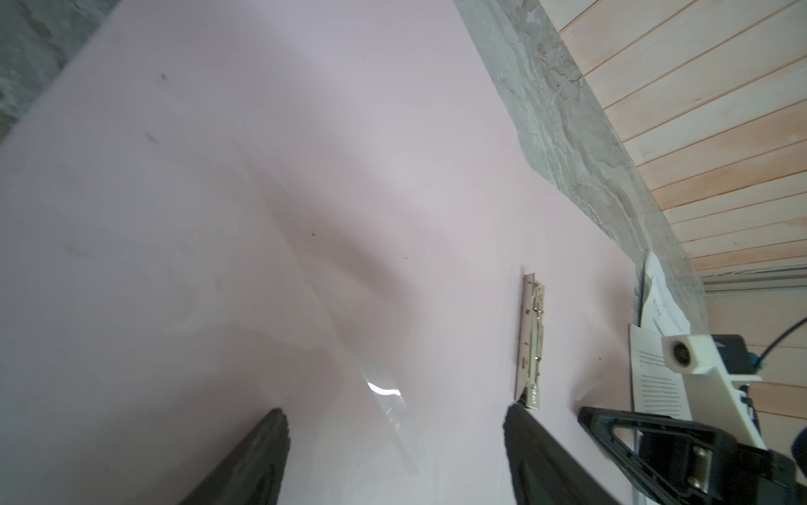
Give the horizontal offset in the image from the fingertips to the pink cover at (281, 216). 2.1 inches to the left
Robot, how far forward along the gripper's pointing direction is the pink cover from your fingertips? 2.7 inches
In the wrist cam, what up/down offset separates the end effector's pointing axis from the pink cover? 1.8 inches up
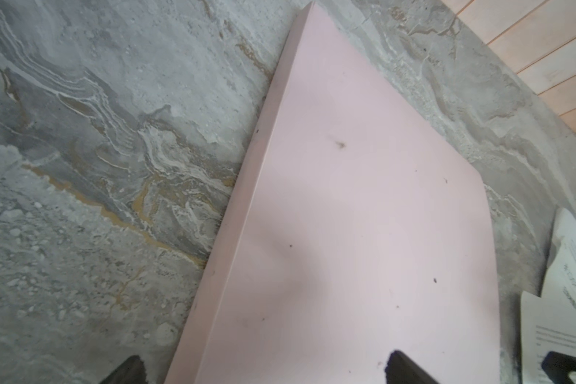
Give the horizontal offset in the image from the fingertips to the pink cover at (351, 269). 2.1 inches to the right
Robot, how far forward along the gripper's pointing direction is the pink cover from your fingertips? 2.3 inches
